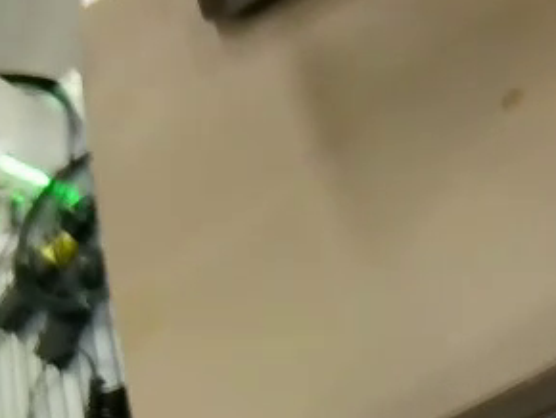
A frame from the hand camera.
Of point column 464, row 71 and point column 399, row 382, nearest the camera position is point column 399, row 382.
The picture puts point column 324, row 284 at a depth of 0.47m.
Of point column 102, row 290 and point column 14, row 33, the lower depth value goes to point column 102, row 290.
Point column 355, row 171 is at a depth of 0.50m.
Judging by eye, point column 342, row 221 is 0.48m from the camera.
